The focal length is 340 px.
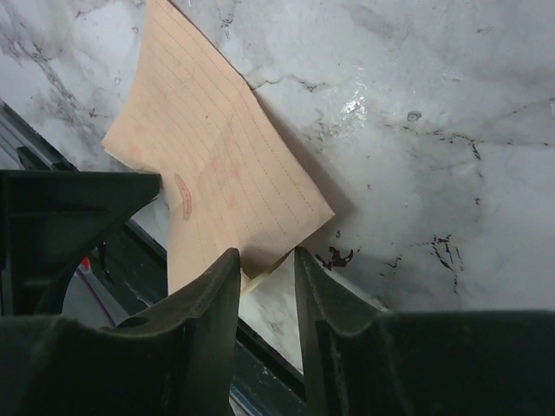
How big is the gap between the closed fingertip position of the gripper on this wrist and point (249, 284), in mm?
30

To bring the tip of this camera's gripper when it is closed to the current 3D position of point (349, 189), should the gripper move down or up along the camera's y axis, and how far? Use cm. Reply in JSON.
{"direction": "up", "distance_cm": 2.8}

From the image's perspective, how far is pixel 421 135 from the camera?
0.105 meters

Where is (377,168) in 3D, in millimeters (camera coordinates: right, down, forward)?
(34, -15, 119)

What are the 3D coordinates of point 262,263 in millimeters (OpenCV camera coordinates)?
(-8, 24, 155)

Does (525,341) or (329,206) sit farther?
(329,206)

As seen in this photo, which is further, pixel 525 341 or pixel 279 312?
pixel 279 312

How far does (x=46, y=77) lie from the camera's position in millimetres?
291

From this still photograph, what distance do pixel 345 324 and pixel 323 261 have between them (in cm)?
8.6

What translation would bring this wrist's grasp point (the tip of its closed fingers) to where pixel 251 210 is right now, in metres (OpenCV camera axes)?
(-0.007, -0.020, 0.003)

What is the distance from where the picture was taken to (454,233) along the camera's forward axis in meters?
0.109

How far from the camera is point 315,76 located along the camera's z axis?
0.121 meters

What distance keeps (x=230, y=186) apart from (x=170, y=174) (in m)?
0.064

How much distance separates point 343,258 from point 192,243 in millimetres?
99

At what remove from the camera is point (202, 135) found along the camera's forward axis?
0.567 ft

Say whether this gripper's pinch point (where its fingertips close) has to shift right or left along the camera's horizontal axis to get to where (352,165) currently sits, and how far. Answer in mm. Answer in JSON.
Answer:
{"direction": "right", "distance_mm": 32}

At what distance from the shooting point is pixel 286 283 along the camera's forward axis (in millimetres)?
177

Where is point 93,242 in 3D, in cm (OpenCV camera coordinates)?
(-11.2, 1.9, 20.2)

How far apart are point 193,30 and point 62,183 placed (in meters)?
0.115

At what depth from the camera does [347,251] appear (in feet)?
0.466

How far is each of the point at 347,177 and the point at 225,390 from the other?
83mm

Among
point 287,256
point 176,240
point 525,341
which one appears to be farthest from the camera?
point 176,240

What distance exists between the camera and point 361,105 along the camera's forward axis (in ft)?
0.374

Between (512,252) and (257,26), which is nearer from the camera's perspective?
(512,252)

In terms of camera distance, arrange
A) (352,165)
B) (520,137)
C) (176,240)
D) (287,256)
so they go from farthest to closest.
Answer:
(176,240), (287,256), (352,165), (520,137)

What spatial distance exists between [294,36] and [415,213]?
2.98 inches

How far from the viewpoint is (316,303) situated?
8.4 cm
